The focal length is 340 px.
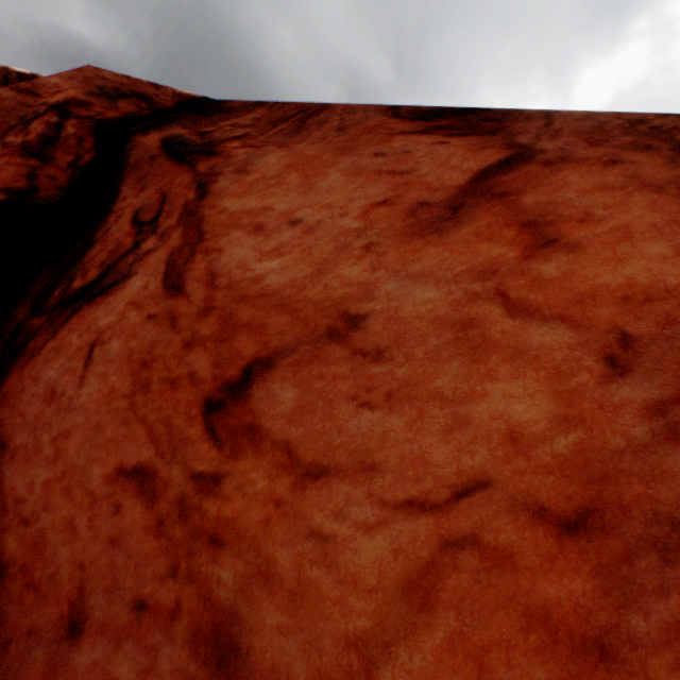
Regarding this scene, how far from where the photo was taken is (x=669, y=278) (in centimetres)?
225

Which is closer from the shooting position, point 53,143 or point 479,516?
point 479,516

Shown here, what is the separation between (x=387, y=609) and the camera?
68.0 inches

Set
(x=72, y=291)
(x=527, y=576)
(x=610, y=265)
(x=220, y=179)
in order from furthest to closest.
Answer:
(x=72, y=291) > (x=220, y=179) > (x=610, y=265) > (x=527, y=576)

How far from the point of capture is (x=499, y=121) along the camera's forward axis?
139 inches

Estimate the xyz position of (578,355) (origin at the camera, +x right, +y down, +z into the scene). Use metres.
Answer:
(1.50, 0.10, 2.13)

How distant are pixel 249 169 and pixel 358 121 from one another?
56.8 inches

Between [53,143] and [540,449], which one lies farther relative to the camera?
[53,143]

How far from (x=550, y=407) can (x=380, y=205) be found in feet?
7.22

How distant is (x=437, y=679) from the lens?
5.13 feet

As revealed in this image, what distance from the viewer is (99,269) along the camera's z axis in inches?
166

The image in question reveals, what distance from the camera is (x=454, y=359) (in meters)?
2.29

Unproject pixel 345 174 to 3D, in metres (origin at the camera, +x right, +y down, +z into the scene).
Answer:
(0.06, -1.71, 3.51)

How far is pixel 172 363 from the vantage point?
9.86ft

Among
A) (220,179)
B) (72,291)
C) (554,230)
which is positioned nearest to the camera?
(554,230)

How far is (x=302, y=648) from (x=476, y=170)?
3745 millimetres

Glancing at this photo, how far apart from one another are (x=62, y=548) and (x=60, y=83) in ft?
20.2

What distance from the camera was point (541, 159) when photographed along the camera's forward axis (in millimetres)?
3021

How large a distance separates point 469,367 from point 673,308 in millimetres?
1311

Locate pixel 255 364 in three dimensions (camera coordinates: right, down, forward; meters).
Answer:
(-0.66, 0.19, 2.65)

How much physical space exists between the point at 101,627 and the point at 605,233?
447cm

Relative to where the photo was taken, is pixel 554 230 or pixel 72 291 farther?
pixel 72 291

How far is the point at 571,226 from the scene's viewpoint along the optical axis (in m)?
2.61
